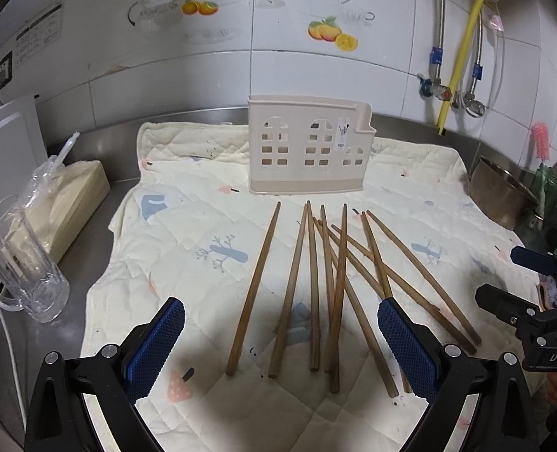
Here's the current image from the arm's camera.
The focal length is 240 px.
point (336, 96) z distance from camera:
41.2cm
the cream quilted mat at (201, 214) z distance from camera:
31.4cm
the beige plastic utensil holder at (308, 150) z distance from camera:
32.4cm
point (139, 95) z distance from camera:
34.6cm
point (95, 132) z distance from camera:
34.2cm
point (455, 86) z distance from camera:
37.3cm
